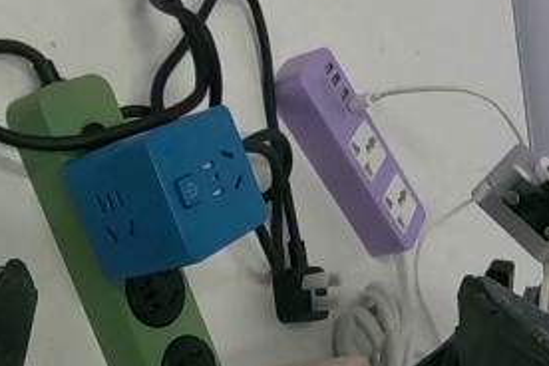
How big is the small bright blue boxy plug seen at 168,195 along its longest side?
8.0 centimetres

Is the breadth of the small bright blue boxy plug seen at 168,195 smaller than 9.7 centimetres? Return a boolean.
True

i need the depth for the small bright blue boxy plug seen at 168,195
32.3 centimetres

